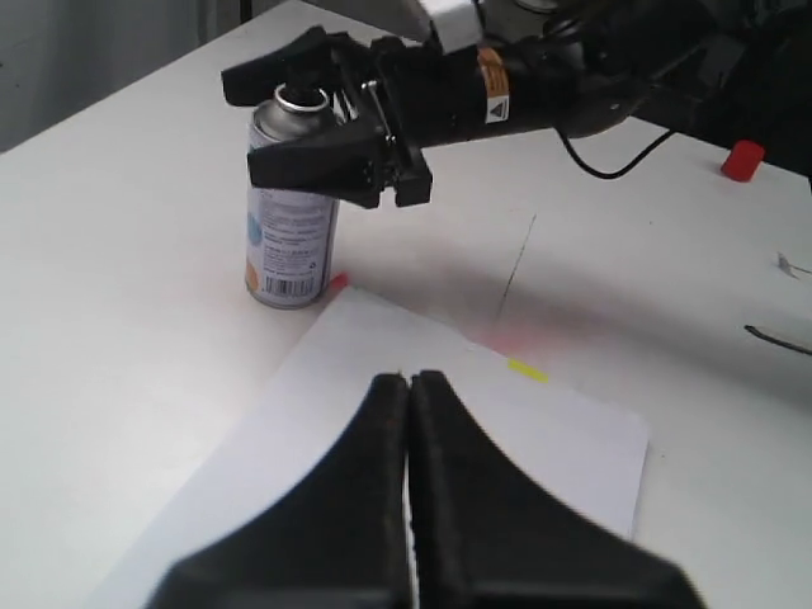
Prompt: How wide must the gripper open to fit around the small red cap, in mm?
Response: 35

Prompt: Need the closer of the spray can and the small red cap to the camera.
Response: spray can

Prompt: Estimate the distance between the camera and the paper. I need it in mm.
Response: 400

